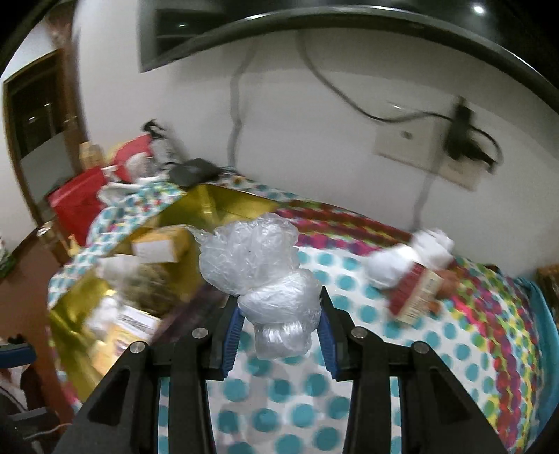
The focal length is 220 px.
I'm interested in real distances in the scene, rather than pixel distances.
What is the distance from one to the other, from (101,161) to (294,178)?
0.545 meters

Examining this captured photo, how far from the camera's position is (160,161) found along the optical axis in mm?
496

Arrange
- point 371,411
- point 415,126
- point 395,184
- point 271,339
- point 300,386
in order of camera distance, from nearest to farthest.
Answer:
1. point 371,411
2. point 271,339
3. point 300,386
4. point 415,126
5. point 395,184

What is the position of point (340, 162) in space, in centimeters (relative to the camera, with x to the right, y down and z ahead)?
(10.0, -12.4, 33.0)

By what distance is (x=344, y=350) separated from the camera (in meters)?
0.068

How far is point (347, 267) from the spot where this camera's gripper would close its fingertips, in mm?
167

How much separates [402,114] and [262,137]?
0.258m

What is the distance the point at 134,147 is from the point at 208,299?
0.608m

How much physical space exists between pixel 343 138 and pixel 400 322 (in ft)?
0.895

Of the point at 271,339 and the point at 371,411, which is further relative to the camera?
the point at 271,339

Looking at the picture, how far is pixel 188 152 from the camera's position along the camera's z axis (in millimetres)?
535

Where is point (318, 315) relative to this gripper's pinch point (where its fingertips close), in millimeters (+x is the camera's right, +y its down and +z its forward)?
(18, 1, -32)

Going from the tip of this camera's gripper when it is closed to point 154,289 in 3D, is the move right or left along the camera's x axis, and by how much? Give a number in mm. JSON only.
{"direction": "left", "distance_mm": 127}

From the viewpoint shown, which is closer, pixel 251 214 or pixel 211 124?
pixel 251 214

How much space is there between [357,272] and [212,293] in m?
0.179

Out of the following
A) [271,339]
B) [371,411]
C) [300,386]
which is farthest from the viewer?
[300,386]

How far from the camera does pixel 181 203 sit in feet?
1.029

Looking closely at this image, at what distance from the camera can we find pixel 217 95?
1.236 ft

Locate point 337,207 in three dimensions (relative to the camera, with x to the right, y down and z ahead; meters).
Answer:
(0.105, -0.054, 0.378)

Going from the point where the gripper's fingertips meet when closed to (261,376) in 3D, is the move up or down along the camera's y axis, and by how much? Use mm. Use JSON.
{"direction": "down", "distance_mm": 93}

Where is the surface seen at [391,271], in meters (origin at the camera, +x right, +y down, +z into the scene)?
(0.125, 0.038, 0.215)

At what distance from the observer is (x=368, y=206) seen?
345 mm

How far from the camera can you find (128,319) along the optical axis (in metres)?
0.167

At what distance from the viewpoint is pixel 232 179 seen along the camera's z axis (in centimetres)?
45.6

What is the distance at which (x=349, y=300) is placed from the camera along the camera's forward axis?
0.233 meters

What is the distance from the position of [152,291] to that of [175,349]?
0.150 metres

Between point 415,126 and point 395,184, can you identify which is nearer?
point 415,126
